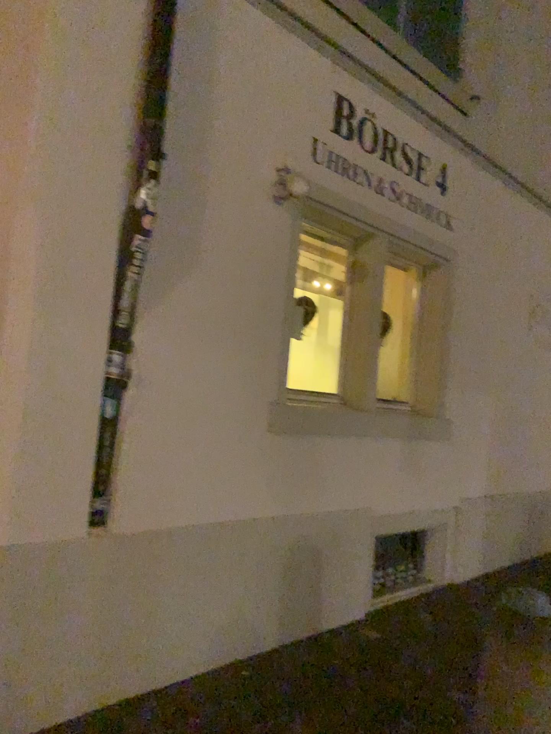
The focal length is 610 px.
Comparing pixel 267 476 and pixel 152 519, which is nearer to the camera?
pixel 152 519

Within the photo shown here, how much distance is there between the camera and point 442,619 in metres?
4.14

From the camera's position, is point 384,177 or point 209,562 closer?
point 209,562

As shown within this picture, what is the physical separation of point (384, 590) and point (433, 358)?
1.80 metres

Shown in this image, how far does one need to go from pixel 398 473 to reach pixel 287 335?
154cm

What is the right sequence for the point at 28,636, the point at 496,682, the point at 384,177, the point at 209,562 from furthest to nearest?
the point at 384,177 > the point at 209,562 > the point at 496,682 > the point at 28,636

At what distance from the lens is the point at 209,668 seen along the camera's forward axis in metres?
3.20

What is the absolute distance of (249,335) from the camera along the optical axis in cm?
336

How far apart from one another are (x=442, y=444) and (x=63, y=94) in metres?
3.70

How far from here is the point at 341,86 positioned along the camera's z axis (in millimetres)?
3887

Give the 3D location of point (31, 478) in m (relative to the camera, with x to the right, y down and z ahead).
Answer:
(-0.98, 0.48, 2.47)

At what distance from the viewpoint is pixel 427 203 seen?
4668mm

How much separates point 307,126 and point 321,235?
0.79 metres

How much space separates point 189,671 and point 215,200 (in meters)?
2.41

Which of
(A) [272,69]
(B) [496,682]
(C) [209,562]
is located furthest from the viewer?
(A) [272,69]

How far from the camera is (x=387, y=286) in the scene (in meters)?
4.82

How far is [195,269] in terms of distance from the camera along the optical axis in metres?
3.07

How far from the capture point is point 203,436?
10.3 feet

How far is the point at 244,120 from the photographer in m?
3.31

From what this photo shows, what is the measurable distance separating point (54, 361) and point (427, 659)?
2.67 metres

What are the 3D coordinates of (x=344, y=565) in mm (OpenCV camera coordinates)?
(459, 1350, 4008)

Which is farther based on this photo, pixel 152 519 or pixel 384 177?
pixel 384 177

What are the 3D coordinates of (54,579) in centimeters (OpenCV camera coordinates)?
(-91, 92, 254)
